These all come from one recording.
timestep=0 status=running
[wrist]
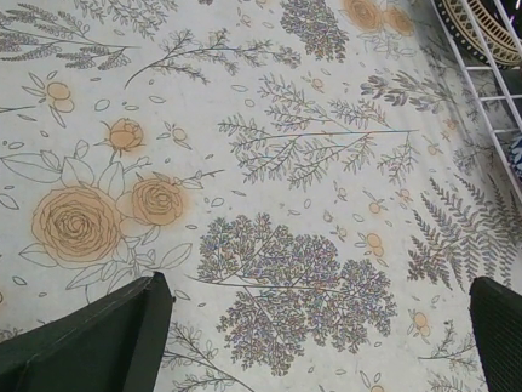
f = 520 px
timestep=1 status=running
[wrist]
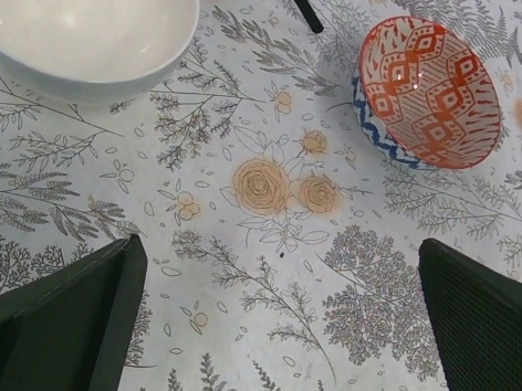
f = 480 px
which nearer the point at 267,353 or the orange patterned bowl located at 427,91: The point at 267,353.
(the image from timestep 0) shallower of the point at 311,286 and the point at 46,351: The point at 46,351.
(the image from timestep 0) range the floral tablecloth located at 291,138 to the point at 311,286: 3.8 inches.
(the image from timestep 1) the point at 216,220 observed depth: 11.6 inches.
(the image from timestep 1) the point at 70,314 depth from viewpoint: 4.0 inches.
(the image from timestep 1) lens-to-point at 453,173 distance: 14.8 inches.
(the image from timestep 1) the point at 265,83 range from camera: 13.4 inches.
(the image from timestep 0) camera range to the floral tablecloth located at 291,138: 13.3 inches.
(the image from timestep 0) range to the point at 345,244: 12.8 inches.
